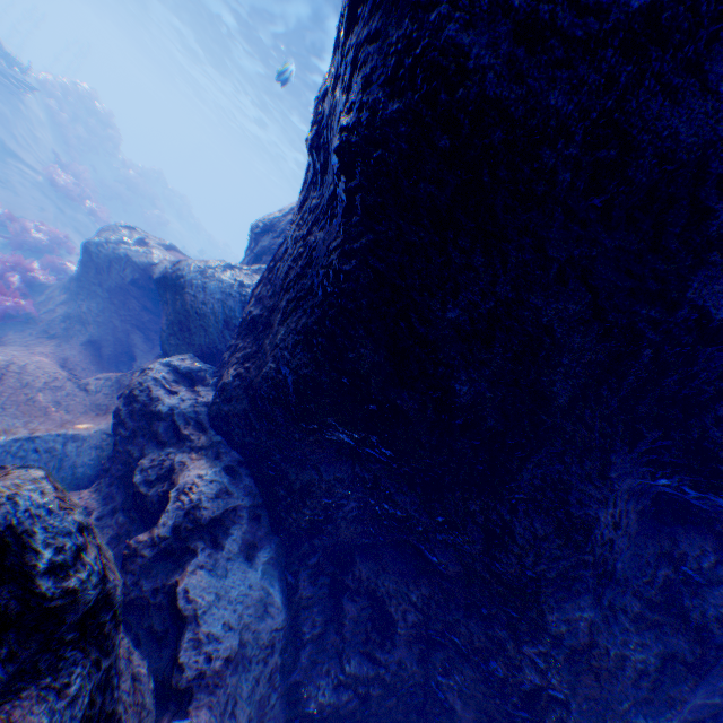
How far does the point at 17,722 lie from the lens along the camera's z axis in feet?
3.67

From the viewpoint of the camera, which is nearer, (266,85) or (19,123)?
(19,123)

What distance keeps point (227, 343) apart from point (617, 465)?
4.57 m

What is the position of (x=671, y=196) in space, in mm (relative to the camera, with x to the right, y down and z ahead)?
(1353, -722, 1577)

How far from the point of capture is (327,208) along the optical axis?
2.45 meters

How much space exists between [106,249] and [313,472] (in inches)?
293

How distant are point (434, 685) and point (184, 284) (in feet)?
18.9

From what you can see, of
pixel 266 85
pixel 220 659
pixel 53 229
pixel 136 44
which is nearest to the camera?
pixel 220 659

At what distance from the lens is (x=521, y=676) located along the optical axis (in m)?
2.77

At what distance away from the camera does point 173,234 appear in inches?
1065

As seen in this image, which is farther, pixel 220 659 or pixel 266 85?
pixel 266 85

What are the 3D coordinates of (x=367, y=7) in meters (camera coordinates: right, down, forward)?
(0.03, -1.69, 1.73)

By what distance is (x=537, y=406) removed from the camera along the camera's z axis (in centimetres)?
220

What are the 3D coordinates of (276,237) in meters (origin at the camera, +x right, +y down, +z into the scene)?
(-1.53, -2.21, 6.47)

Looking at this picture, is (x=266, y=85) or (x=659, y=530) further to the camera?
(x=266, y=85)

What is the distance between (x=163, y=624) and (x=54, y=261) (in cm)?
1206

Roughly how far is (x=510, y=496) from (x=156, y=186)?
3582 cm

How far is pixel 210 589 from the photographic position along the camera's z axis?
9.45ft

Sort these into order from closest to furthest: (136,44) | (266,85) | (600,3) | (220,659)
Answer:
(600,3)
(220,659)
(266,85)
(136,44)

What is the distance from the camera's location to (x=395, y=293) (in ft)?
7.11

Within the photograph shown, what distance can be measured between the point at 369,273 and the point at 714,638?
337 cm

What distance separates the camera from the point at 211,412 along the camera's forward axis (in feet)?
12.9

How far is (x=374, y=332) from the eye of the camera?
2.34 meters
